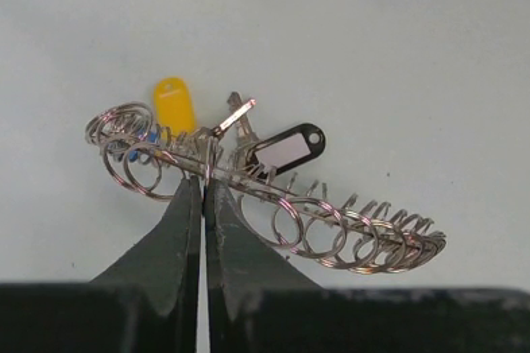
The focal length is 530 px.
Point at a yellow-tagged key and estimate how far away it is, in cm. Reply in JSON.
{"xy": [173, 103], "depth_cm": 31.6}
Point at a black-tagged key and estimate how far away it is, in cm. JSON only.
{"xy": [300, 146], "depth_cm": 30.7}
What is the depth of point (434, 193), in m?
0.292
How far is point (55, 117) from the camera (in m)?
0.342
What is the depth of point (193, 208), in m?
0.122
